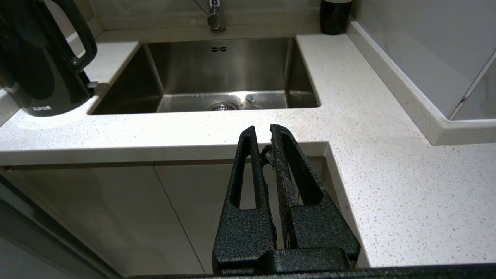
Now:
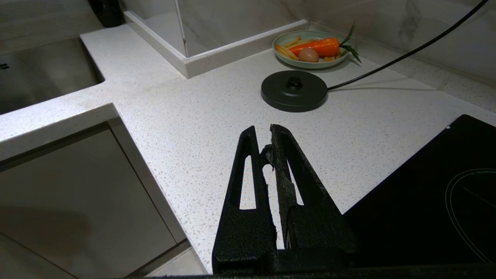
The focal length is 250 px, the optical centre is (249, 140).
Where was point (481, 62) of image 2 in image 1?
out of view
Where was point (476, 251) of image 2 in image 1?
out of view
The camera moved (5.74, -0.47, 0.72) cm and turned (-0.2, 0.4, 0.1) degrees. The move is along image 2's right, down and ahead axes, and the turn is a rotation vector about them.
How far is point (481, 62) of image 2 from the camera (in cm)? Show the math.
Same point in image 1: out of view, so can't triangulate
Estimated depth ≈ 44.9 cm
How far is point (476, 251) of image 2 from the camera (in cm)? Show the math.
Same point in image 1: out of view, so can't triangulate
Estimated depth ≈ 28.2 cm
